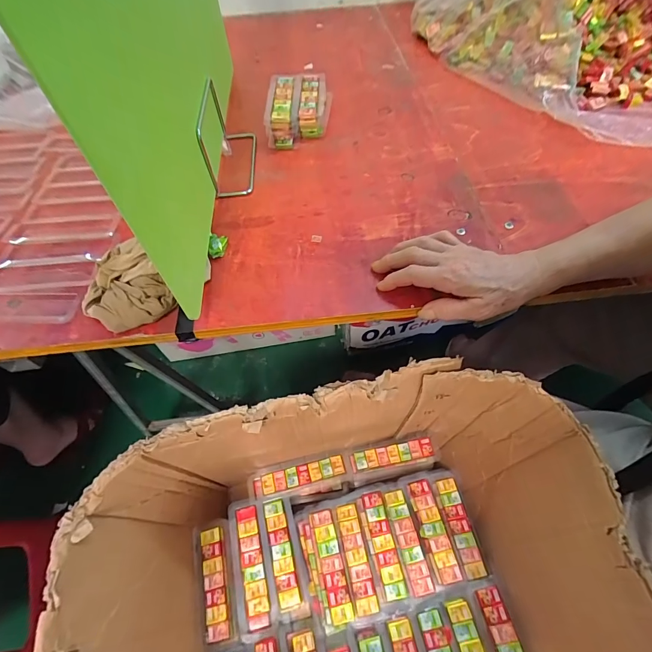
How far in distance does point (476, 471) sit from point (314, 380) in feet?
1.83

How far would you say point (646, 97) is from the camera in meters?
0.57

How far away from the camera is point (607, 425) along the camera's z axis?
0.43 metres

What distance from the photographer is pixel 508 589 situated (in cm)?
43.1

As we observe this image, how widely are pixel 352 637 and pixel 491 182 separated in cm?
59.0

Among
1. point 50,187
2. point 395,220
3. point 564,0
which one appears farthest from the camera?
point 564,0

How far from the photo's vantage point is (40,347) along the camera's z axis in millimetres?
371

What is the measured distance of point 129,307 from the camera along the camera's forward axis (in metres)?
0.35

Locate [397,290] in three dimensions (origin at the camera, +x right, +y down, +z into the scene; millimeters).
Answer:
(74, -37, 378)

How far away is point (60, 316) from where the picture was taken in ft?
1.26

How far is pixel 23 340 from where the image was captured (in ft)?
1.22

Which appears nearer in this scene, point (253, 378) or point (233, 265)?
point (233, 265)

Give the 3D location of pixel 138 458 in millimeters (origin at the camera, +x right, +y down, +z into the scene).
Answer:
(-180, 128, 350)

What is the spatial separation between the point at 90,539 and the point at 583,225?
62.2cm

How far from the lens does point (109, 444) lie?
3.333 ft

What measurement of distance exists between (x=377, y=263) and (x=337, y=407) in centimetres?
16.1

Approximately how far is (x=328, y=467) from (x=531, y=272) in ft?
1.23

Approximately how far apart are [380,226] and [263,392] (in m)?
0.77

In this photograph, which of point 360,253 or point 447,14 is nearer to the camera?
point 360,253

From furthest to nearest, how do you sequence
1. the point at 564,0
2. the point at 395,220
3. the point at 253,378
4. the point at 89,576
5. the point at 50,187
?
the point at 253,378 → the point at 564,0 → the point at 50,187 → the point at 395,220 → the point at 89,576

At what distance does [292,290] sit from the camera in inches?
15.42

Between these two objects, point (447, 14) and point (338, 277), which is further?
point (447, 14)

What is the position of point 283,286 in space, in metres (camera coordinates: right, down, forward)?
(-0.047, -0.044, 0.397)
